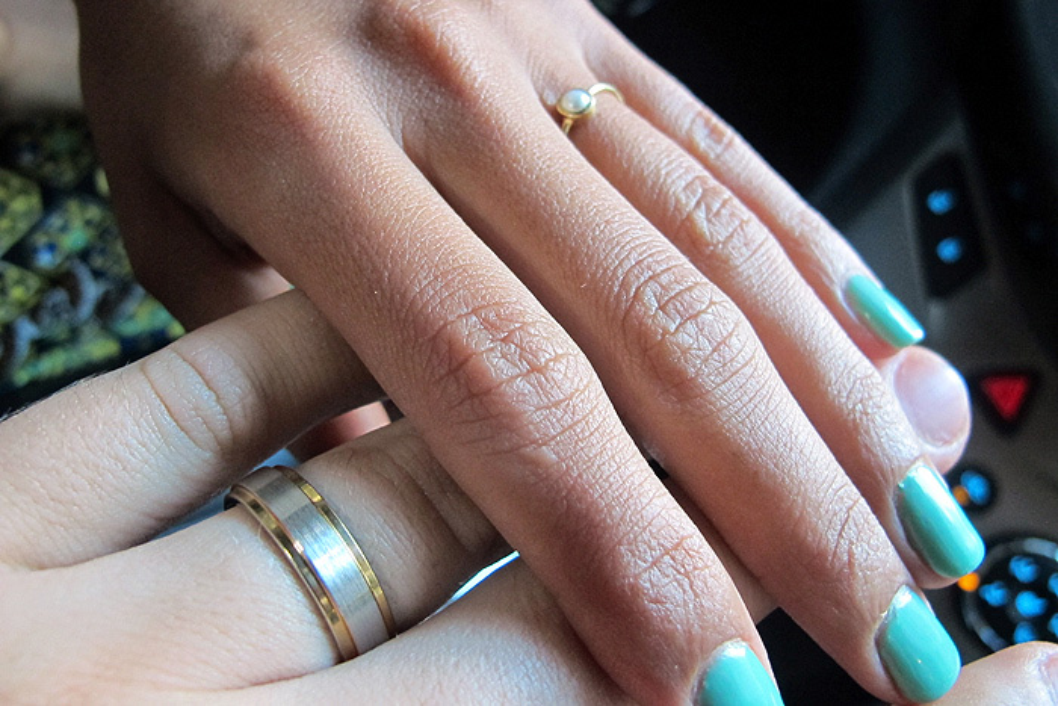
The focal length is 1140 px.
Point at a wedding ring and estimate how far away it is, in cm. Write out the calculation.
Pixel: (319, 557)
Endpoints: (257, 469), (381, 643)
Size in the image = sqrt((381 - 257)**2 + (643 - 469)**2) = 214 px
Real size ~ 2.1 cm
Distance = focal length * real size / size in the image = 1140 * 2.1 / 214 = 11.2 cm
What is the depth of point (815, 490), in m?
0.122
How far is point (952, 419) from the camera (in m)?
0.140
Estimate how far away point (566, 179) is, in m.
0.130
